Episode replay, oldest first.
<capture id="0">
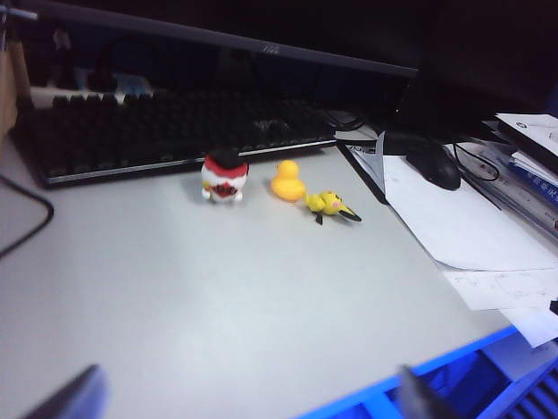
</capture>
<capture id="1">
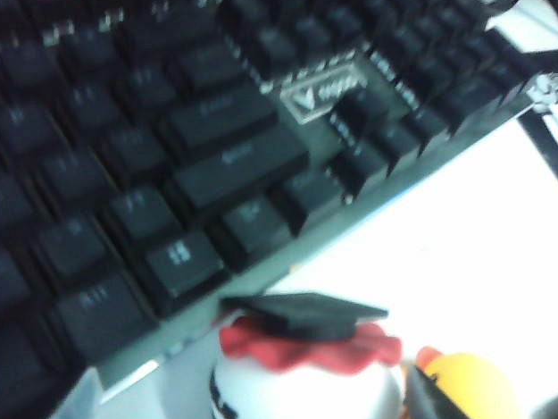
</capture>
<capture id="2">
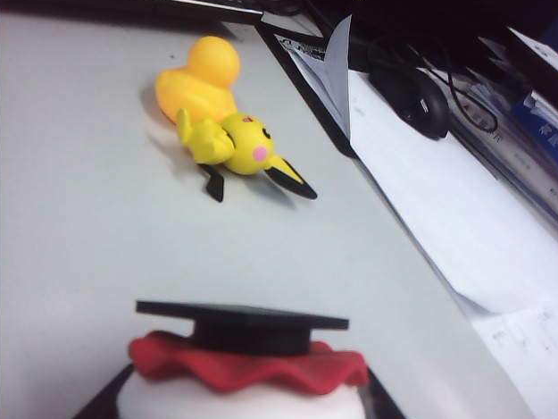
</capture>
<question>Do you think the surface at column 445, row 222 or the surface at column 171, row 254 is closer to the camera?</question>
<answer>the surface at column 171, row 254</answer>
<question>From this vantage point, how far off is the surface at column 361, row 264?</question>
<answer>About 8.4 in from the camera.</answer>
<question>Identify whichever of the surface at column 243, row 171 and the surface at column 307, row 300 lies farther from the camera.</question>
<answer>The surface at column 243, row 171 lies farther out.</answer>
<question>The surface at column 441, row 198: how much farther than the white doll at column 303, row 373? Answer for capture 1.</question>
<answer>Approximately 3.9 in.</answer>
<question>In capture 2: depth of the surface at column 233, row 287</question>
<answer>The depth is 6.3 in.</answer>
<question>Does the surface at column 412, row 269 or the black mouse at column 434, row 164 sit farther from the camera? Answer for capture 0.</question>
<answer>The black mouse at column 434, row 164, by depth.</answer>
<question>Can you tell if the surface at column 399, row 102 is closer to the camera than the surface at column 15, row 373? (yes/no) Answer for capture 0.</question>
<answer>No</answer>
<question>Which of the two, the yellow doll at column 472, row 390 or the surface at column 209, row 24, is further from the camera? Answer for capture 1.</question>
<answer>That would be the surface at column 209, row 24.</answer>
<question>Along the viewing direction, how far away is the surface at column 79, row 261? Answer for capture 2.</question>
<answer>Roughly 5.4 in.</answer>
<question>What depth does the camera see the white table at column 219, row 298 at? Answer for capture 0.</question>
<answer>14.5 in, roughly.</answer>
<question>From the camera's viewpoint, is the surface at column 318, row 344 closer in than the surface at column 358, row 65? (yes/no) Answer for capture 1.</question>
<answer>Yes</answer>
